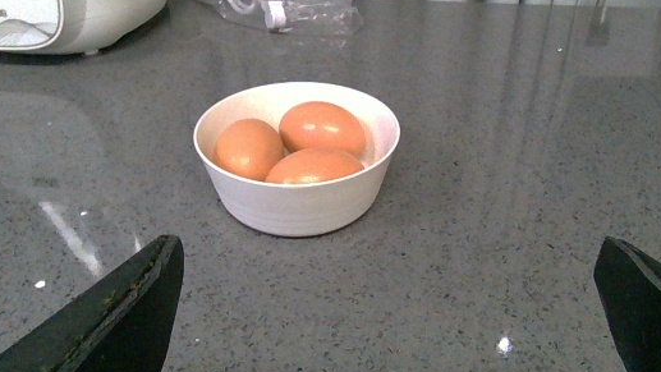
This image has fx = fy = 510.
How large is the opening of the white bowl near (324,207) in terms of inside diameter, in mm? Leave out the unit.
112
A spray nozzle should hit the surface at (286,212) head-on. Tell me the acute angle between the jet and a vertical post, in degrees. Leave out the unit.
75
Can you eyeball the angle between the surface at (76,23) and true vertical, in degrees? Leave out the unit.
16
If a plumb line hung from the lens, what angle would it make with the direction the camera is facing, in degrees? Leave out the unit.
54
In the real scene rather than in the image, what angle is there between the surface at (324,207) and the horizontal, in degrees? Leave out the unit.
74
